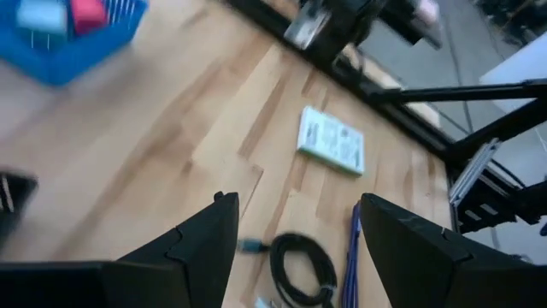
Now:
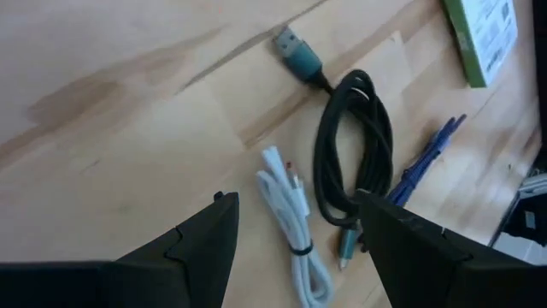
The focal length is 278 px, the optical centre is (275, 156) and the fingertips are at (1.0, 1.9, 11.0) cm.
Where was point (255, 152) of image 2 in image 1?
[251, 307]
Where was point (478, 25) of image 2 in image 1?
[333, 152]
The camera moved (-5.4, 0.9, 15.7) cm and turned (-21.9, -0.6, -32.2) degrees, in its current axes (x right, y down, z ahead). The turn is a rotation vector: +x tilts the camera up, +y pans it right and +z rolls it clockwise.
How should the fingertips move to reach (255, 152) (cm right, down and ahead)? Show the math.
Same point in image 1: (251, 307)
Lens distortion: too large to triangulate
Estimated depth: about 15.1 cm
Right of the camera = (x - centre x) * depth / focal length = (255 - 275) * 15.1 / 278 = -1.1 cm
Down from the camera = (y - centre y) * depth / focal length = (152 - 156) * 15.1 / 278 = -0.2 cm
From the fingertips = (right, down, depth) - fingertips = (-1.1, -0.2, 15.1) - (1.0, 1.9, 11.0) = (-2.1, -2.1, 4.1) cm
Would closing now pinch that exact spot? no
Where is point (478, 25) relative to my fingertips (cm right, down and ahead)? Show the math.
Same point in image 1: (333, 152)
Lens distortion: small
Without the rotation = (333, 152) rotated by (21.9, 0.6, 32.2) degrees = (363, 82)
Parallax in x = 363 - 478 = -115 px
Pixels from centre = 363 - 275 = 88 px
Depth = (focal length * move right - pixels from centre * move ahead) / parallax = (278 * (-5.4) - 88 * 15.7) / (-115) = (-1501.2 - 1381.6) / (-115) = -2882.8 / (-115) = 25.1 cm
Right of the camera: about 18.6 cm
Down from the camera: about -12.0 cm
From the fingertips = (right, down, depth) - fingertips = (18.6, -12.0, 25.1) - (1.0, 1.9, 11.0) = (17.6, -13.9, 14.1) cm
Would closing now pinch that exact spot? no
